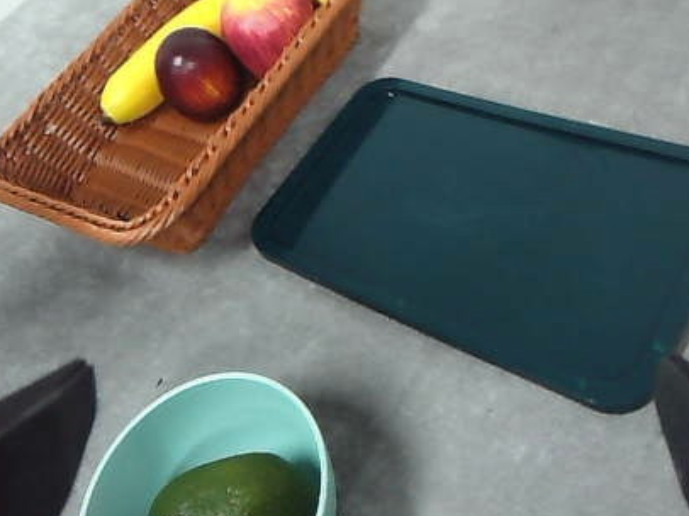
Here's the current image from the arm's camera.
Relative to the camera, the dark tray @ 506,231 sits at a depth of 43.8cm.
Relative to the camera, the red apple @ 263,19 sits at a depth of 53.2cm.
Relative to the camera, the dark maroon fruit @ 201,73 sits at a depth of 53.4cm.
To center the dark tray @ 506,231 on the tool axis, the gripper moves 7.5cm to the right and 10.5cm down.
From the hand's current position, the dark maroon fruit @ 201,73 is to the left.
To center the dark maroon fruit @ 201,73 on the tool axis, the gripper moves 12.1cm to the left and 4.0cm down.
